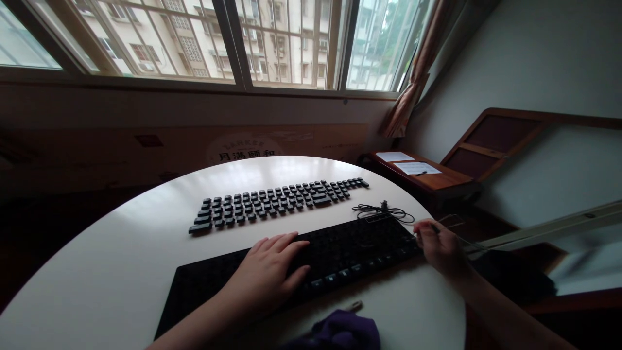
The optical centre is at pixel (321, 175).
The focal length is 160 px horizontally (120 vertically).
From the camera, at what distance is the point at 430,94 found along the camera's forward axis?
138.7 cm

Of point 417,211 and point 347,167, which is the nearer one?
point 417,211

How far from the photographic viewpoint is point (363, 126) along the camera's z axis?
161.1 centimetres

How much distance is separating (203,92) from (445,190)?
1.832 m

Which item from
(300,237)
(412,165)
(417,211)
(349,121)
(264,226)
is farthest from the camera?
(349,121)

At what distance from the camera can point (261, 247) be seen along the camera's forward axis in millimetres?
270

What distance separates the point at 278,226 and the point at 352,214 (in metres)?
0.182

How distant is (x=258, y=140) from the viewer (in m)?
1.265

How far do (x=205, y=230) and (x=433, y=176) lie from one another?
1342 millimetres

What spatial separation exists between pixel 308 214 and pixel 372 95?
62.14 inches

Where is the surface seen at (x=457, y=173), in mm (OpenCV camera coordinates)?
(1030, -21, 1179)

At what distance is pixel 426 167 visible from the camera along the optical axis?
1281 millimetres

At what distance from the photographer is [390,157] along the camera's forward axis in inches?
54.44

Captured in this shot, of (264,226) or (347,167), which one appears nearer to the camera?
(264,226)

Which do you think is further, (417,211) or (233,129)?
(233,129)

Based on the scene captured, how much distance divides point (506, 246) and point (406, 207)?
0.918 m

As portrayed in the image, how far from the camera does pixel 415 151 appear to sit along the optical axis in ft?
4.916

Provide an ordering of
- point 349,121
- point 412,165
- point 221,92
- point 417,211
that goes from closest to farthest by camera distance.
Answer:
point 417,211 < point 221,92 < point 412,165 < point 349,121

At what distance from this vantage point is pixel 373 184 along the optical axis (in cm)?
53.7

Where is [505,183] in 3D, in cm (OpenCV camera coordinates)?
(132.9, 7.3, 112.2)

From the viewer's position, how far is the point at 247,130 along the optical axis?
47.83 inches

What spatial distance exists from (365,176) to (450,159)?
46.79 inches

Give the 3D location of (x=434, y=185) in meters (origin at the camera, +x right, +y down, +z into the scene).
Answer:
(0.741, 0.087, 1.024)
